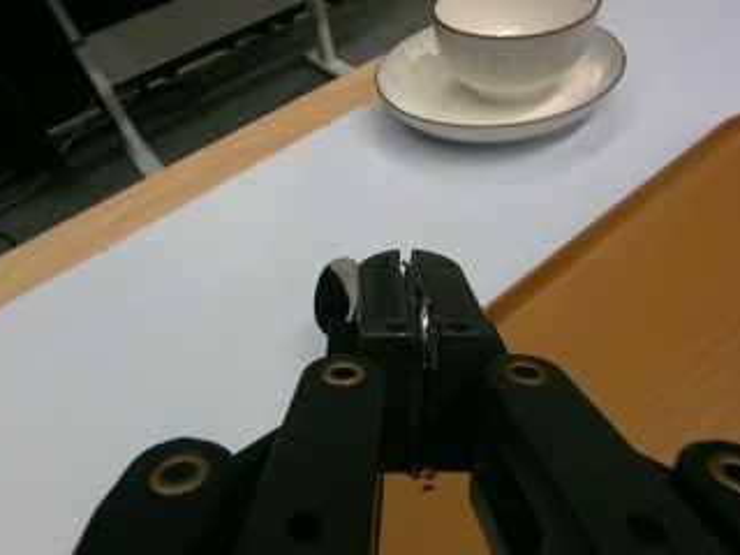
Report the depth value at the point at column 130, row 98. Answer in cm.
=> It's roughly 183 centimetres from the lens.
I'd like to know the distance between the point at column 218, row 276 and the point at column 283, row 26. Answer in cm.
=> Roughly 206 centimetres.
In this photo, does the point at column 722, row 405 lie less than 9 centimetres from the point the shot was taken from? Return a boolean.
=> False
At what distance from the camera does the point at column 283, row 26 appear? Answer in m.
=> 2.07 metres.
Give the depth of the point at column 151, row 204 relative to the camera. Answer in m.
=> 0.41 metres or so.
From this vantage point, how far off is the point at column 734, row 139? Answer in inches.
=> It's about 13 inches away.
